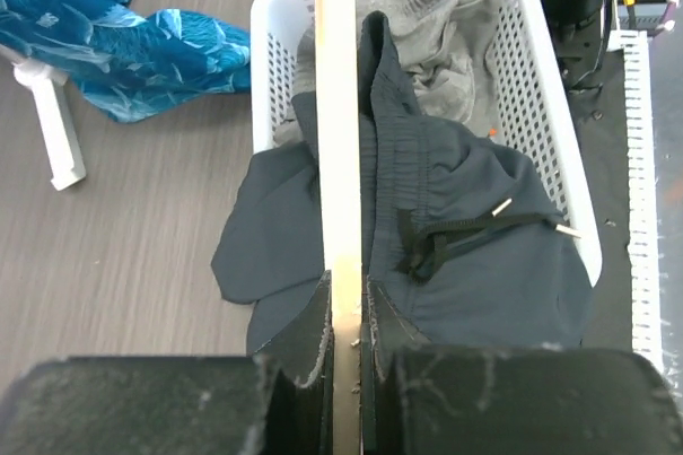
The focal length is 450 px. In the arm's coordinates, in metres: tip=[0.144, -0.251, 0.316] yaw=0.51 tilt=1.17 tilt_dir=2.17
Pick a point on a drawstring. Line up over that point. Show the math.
Drawstring: pixel (425, 245)
Going straight down, the gripper lands at: (415, 332)
Gap right in the picture ≈ 0.018 m
Gap up in the picture ≈ 0.053 m
Picture right, in the arm's axes = (cos(yaw), sin(yaw)) = (cos(0.51), sin(0.51)) = (0.873, 0.488)
Picture up, in the arm's axes = (-sin(yaw), cos(yaw)) = (-0.488, 0.873)
Move = gap right * picture right + gap up * picture up = 0.018 * (0.873, 0.488) + 0.053 * (-0.488, 0.873) = (-0.010, 0.055) m
Target = tip + move = (0.144, -0.251) + (-0.010, 0.055) = (0.134, -0.196) m
Distance to move = sqrt((-0.010)^2 + 0.055^2) = 0.056 m
Lined up to begin with (within 0.02 m)? 0.056 >= 0.02, so no
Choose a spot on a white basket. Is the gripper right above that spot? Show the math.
White basket: pixel (537, 127)
Going straight down, the gripper lands at: (415, 332)
Gap right in the picture ≈ 0.118 m
Gap up in the picture ≈ 0.169 m
Picture right, in the arm's axes = (cos(yaw), sin(yaw)) = (cos(0.51), sin(0.51)) = (0.873, 0.488)
Picture up, in the arm's axes = (-sin(yaw), cos(yaw)) = (-0.488, 0.873)
Move = gap right * picture right + gap up * picture up = 0.118 * (0.873, 0.488) + 0.169 * (-0.488, 0.873) = (0.021, 0.205) m
Target = tip + move = (0.144, -0.251) + (0.021, 0.205) = (0.165, -0.046) m
Distance to move = sqrt(0.021^2 + 0.205^2) = 0.206 m
Lined up (within 0.02 m)? 0.206 >= 0.02, so no
